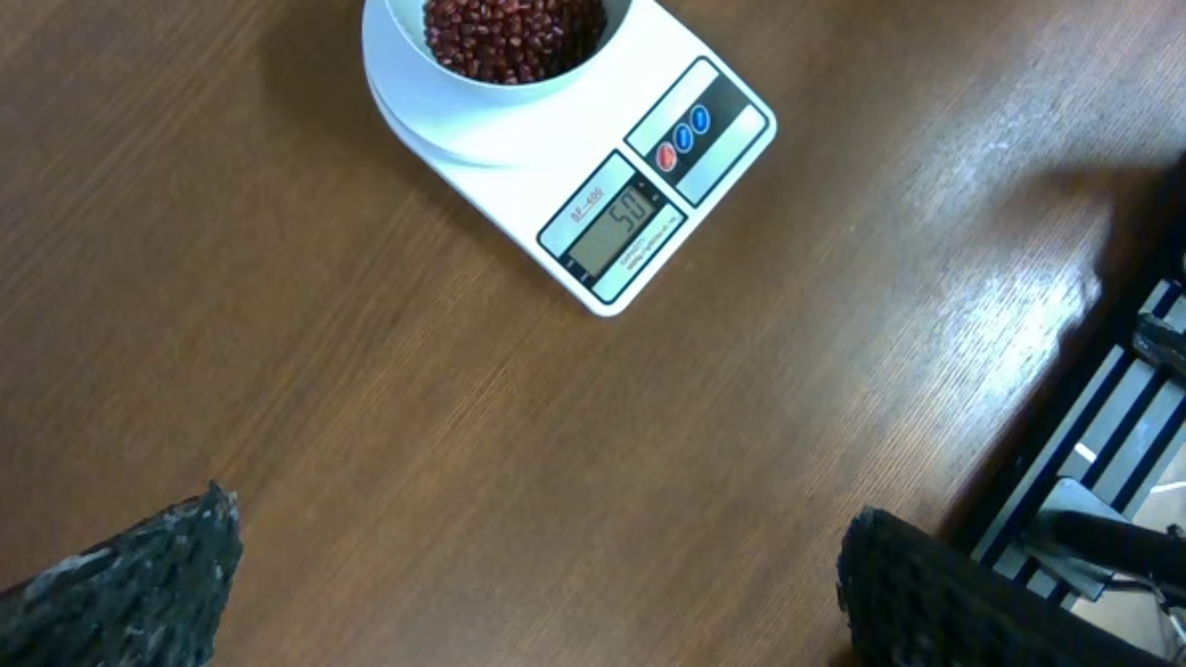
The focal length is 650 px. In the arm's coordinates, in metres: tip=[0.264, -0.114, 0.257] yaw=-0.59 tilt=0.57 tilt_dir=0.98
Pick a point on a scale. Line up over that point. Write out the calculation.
Scale: pixel (595, 168)
Where the gripper would land: (548, 424)
Offset right in the picture ≈ 0.025 m
Offset up in the picture ≈ 0.139 m
Picture right, in the arm's axes = (cos(yaw), sin(yaw)) = (cos(-0.59), sin(-0.59)) = (0.831, -0.556)
Picture up, in the arm's axes = (-sin(yaw), cos(yaw)) = (0.556, 0.831)
Move = offset right · picture right + offset up · picture up = 0.025 · (0.831, -0.556) + 0.139 · (0.556, 0.831) = (0.098, 0.102) m
Goal = tip + move = (0.264, -0.114) + (0.098, 0.102) = (0.362, -0.012) m
Distance to move = √(0.098² + 0.102²) = 0.141 m
Lined up already (within 0.02 m)? 0.141 ≥ 0.02, so no
